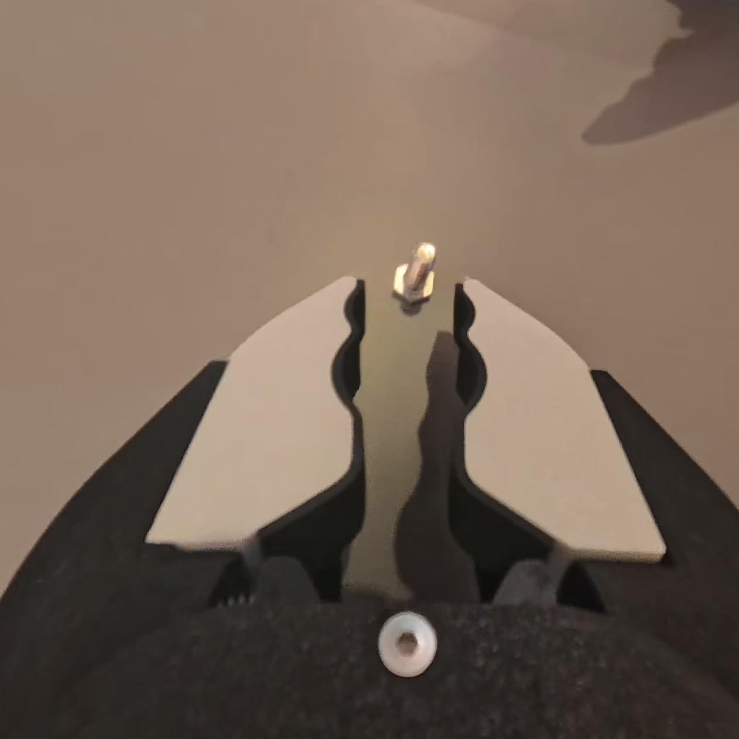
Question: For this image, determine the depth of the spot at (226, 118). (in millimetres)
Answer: 177

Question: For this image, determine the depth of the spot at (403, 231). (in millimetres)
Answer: 172

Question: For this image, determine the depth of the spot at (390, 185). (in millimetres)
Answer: 175

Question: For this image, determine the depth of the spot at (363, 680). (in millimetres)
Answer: 51

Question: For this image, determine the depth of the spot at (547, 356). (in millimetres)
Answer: 95

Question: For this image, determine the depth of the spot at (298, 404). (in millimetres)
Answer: 86

